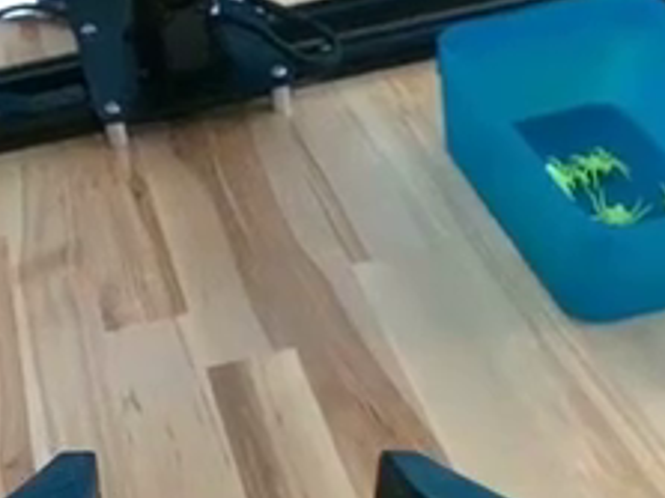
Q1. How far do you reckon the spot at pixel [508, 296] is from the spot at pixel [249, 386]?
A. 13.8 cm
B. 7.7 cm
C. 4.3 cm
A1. A

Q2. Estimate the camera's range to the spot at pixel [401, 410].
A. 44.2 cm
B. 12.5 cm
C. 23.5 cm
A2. A

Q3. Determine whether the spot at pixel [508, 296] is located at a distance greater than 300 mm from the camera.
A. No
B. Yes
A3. B

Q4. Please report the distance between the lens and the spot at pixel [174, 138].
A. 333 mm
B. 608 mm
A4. B

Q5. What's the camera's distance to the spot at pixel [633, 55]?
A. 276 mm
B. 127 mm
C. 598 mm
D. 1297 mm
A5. C

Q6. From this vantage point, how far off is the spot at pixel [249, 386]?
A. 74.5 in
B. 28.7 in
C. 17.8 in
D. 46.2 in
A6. C

